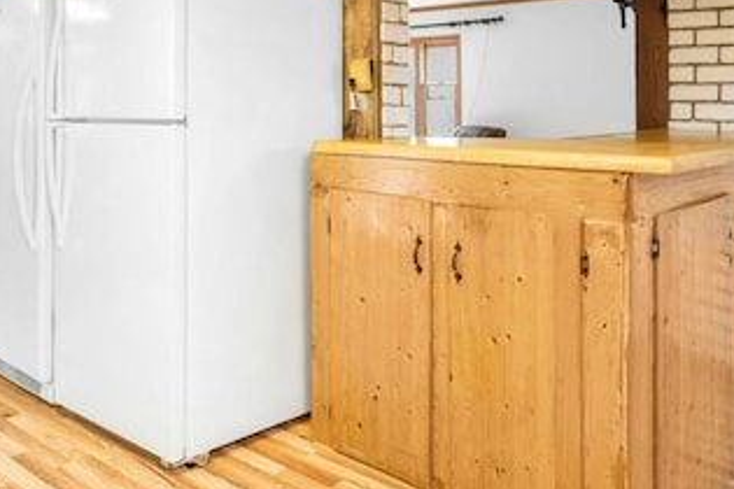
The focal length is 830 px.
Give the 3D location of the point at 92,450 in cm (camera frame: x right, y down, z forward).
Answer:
(-99, 73, 302)

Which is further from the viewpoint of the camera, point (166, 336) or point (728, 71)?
point (728, 71)

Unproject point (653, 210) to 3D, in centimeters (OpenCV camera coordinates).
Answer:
(73, -9, 213)

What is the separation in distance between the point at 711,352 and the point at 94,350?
6.99 feet

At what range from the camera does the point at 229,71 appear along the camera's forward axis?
282cm

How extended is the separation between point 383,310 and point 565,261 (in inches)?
27.5

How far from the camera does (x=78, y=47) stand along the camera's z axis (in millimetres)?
3046

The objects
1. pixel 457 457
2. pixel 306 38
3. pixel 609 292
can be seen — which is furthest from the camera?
pixel 306 38

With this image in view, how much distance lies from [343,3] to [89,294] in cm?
154

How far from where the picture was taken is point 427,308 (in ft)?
8.41

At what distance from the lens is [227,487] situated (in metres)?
2.74

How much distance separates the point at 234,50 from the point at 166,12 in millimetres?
279

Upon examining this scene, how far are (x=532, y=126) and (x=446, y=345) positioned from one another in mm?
6844

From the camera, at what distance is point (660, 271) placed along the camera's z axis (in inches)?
86.5

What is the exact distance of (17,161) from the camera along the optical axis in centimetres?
336

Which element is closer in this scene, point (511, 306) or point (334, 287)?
point (511, 306)

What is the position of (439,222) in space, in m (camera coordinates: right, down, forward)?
(0.21, -0.07, 2.49)

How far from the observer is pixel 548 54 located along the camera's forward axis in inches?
345

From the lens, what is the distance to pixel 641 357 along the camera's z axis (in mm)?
2163

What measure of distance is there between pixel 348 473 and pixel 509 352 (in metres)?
0.79

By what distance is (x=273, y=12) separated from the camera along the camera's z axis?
2.96 meters

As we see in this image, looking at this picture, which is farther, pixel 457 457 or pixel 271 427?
pixel 271 427

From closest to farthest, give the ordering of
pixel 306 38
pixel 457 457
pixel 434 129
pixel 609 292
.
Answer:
pixel 609 292
pixel 457 457
pixel 306 38
pixel 434 129
